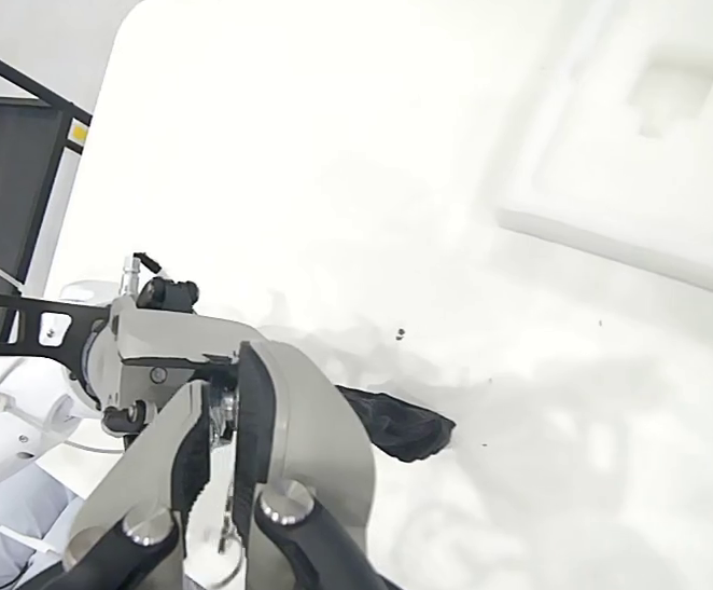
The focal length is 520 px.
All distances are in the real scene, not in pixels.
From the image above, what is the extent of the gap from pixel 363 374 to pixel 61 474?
41.0cm

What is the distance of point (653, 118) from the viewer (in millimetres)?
385

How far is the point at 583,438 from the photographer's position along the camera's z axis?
0.38 metres

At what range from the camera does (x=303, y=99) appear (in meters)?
0.53

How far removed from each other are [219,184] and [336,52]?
0.17 meters

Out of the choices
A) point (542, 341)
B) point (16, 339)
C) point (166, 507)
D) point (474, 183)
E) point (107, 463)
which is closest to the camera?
point (166, 507)

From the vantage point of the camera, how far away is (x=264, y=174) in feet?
1.74

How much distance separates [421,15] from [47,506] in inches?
30.70

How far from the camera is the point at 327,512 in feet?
0.26

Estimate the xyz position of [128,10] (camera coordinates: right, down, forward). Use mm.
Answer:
(-759, -962, 1718)

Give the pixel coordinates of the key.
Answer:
(220, 409)

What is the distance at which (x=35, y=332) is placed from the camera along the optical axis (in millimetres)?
259

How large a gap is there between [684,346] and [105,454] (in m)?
0.55

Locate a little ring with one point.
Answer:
(231, 551)

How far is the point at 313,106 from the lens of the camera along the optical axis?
0.53 meters

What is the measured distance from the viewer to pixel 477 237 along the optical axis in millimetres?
443

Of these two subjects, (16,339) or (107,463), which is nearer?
(16,339)

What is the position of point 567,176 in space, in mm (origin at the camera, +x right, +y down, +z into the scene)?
(135, -76, 391)

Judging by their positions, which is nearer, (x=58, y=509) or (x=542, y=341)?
(x=542, y=341)
